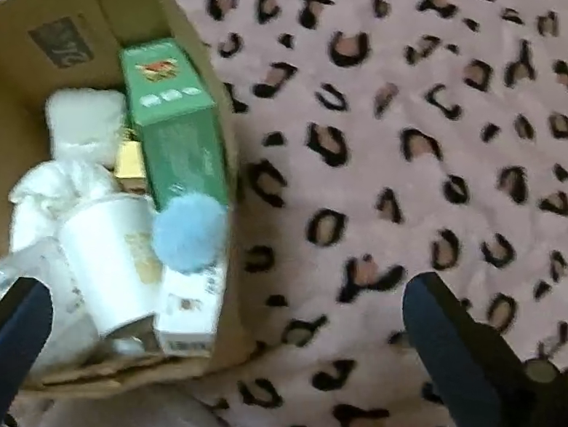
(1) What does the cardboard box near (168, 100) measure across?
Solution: 41 mm
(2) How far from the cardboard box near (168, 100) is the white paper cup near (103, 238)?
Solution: 91 mm
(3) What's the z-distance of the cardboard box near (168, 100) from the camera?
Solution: 227 mm
